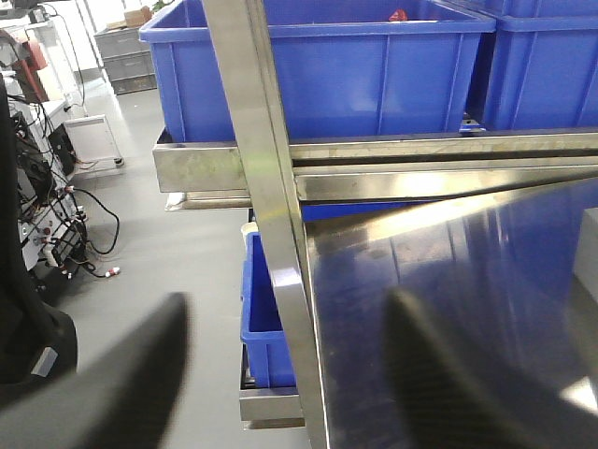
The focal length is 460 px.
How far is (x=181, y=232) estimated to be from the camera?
2.311 m

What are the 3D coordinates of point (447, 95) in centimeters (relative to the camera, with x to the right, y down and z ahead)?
(23.3, -16.1, 68.4)

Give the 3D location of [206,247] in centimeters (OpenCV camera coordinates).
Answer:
(-39.0, 20.1, 217.3)

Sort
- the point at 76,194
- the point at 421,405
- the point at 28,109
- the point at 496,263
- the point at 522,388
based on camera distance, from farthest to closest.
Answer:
the point at 76,194
the point at 28,109
the point at 496,263
the point at 421,405
the point at 522,388

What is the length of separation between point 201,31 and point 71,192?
71.13 inches

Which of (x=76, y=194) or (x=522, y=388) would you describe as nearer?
(x=522, y=388)

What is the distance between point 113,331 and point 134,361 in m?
1.868

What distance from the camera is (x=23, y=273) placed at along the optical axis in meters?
0.819

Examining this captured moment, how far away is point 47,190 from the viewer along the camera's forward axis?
1.981 meters

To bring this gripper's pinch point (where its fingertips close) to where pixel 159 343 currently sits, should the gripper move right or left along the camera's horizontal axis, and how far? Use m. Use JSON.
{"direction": "left", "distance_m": 0.027}

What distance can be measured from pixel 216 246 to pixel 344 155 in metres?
1.575

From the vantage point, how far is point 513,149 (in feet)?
2.185

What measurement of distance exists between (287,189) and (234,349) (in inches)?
44.11

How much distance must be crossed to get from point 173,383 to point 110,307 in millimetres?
1961

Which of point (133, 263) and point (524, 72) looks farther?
point (133, 263)

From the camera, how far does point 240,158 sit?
606mm

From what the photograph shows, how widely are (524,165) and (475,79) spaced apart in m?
0.178

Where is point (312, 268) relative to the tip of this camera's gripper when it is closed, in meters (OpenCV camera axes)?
(0.029, 0.049, 0.445)

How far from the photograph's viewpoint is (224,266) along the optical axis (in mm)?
2027

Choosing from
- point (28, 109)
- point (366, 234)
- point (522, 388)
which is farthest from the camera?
point (28, 109)

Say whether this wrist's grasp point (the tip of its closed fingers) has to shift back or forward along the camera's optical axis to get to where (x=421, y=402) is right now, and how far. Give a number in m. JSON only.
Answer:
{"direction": "back", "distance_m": 0.021}

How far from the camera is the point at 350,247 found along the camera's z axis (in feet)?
1.944

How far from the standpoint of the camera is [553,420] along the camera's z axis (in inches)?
2.59

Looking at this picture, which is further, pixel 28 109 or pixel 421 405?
pixel 28 109

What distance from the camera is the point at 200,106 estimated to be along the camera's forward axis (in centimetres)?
67.9

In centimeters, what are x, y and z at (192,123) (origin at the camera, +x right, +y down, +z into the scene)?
(-14.5, -12.3, 69.2)

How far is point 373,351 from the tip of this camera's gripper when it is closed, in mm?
348
